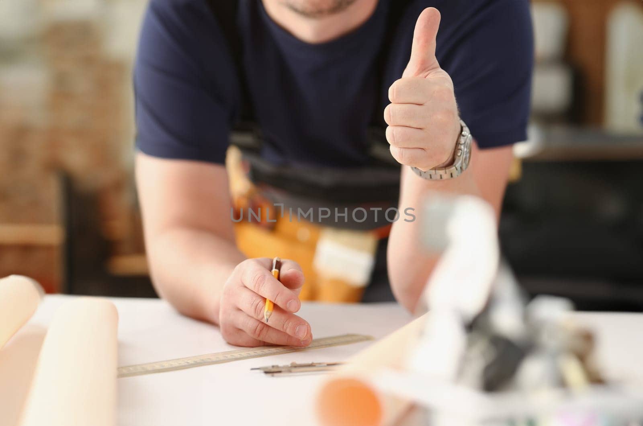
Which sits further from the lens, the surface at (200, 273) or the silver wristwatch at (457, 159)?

the surface at (200, 273)

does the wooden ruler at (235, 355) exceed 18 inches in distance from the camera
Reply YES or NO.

YES

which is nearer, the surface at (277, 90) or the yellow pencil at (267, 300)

the yellow pencil at (267, 300)

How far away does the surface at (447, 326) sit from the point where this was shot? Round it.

~31 inches

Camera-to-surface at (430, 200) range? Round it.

~36 inches

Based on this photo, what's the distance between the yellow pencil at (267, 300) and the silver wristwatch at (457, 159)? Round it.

~10 inches

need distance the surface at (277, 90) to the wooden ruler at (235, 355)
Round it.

~15 inches

